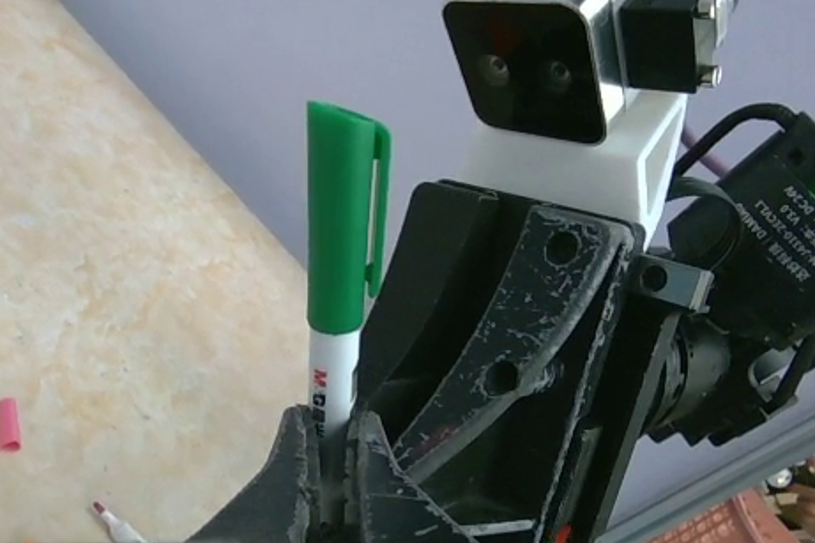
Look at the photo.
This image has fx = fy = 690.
### The length of the green cap at (350, 144) is what? I need it in metres. Leave out the unit.
0.039

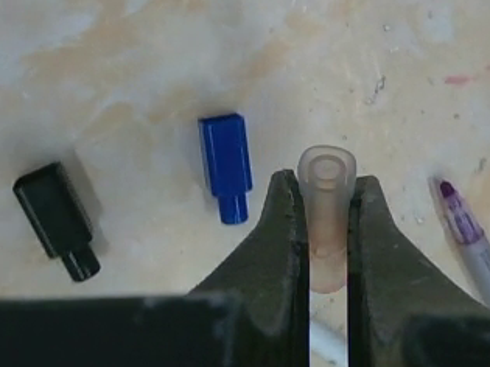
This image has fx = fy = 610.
### The length of the blue end plug at (224, 136) is what? I need it in metres. Leave out the unit.
0.034

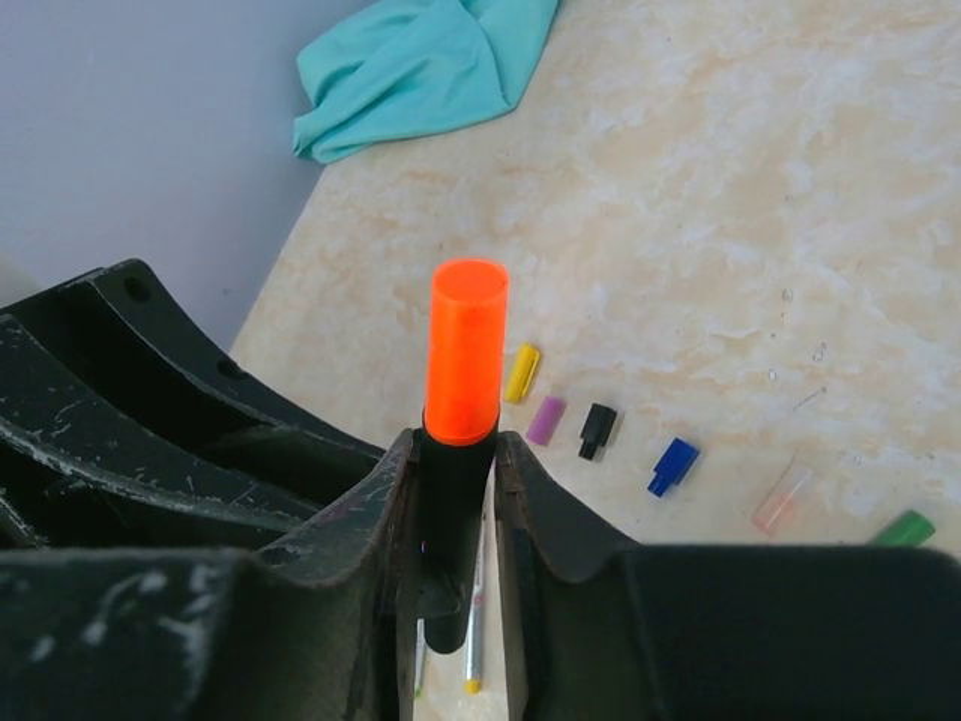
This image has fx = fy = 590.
### The length of the orange cap at (469, 301) is what? I need it in metres. Leave out the unit.
0.039

